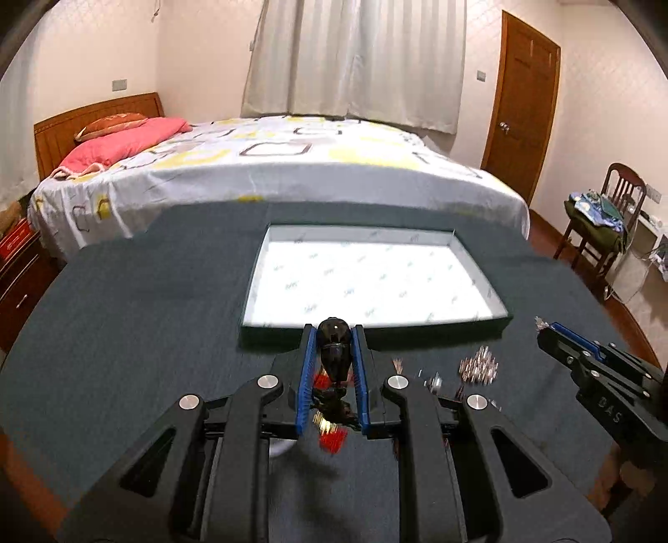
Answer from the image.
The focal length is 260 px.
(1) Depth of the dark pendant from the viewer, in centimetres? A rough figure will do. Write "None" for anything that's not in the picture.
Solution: Close to 11 centimetres.
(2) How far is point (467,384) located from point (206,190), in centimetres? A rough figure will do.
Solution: Straight line: 68 centimetres.
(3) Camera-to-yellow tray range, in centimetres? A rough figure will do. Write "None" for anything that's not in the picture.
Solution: None
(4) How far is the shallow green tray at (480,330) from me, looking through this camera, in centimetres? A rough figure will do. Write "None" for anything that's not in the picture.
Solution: About 27 centimetres.
